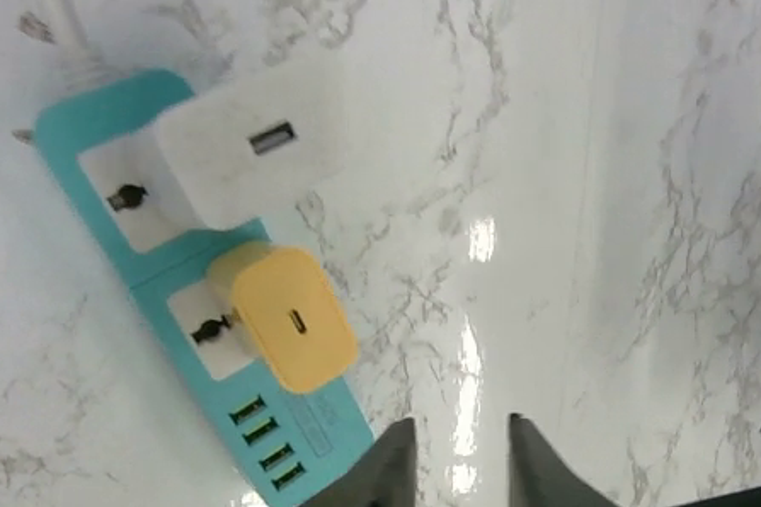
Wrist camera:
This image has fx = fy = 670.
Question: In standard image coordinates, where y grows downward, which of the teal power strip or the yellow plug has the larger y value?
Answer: the teal power strip

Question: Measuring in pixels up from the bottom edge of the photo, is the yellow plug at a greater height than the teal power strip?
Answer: yes

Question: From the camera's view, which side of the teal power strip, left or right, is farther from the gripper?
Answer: left

